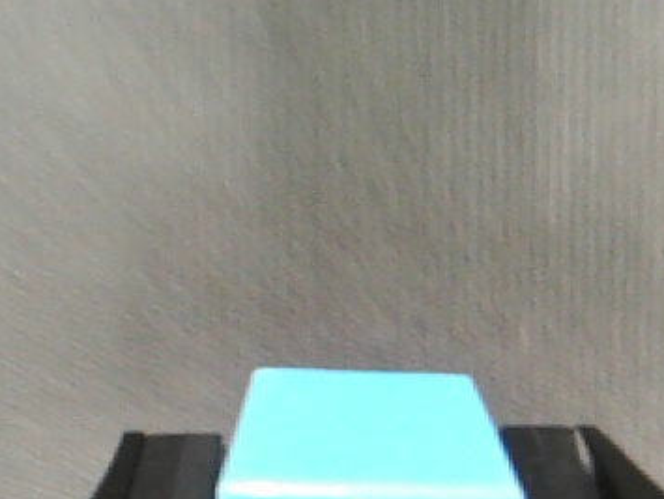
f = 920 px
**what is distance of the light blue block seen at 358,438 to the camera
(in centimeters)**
Maybe 10.0 centimeters.

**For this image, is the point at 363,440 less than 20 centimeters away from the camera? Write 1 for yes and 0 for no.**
1

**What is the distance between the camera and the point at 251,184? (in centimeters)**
17.2 centimeters, roughly.

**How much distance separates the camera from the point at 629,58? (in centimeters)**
Maybe 16.7 centimeters.

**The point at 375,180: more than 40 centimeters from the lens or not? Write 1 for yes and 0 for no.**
0

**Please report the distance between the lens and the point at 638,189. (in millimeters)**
The depth is 168 millimeters.

